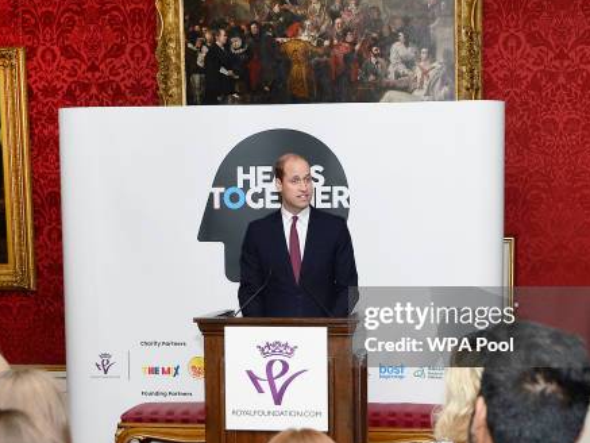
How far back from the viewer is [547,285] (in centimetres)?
704

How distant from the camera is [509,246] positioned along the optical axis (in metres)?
7.00

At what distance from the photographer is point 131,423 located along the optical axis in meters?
6.17

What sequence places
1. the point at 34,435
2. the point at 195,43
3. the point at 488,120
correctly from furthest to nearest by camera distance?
the point at 195,43 > the point at 488,120 > the point at 34,435

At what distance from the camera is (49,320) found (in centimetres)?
751

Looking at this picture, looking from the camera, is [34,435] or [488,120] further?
[488,120]

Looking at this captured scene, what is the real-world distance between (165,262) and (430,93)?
7.26 ft

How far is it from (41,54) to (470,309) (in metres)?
4.05

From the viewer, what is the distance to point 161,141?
626 cm

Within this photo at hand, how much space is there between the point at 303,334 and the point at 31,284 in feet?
12.1

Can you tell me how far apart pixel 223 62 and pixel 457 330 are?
311 centimetres

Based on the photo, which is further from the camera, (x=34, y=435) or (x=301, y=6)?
(x=301, y=6)

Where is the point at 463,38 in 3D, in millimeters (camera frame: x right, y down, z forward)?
(1164, -1262, 6873)

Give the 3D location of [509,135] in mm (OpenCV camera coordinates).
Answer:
(1511, -604, 7012)

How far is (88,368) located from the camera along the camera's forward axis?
6.34 meters

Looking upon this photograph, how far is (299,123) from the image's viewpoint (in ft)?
20.1

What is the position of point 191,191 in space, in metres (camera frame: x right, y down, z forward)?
(-0.66, -0.19, 6.24)

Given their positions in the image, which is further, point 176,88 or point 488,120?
point 176,88

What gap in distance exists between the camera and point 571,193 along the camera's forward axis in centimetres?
698

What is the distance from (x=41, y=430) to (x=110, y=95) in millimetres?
5182

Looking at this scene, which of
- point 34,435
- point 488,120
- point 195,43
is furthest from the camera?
point 195,43

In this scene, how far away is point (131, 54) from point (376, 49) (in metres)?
1.80

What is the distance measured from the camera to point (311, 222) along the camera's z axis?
5883mm
